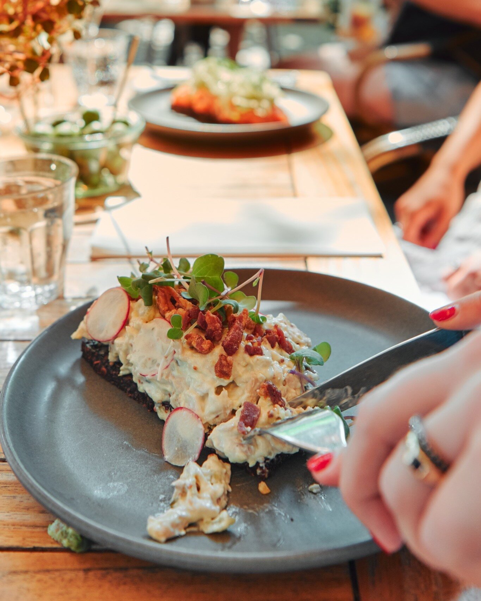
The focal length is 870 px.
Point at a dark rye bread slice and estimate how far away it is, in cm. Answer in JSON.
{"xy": [132, 390], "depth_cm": 54.1}
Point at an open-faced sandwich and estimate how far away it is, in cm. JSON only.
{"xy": [202, 373], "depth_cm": 50.8}
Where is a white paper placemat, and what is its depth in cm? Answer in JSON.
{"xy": [238, 227], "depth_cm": 76.8}
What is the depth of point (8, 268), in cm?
65.7
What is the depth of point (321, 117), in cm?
106.4
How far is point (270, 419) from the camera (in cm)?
48.6
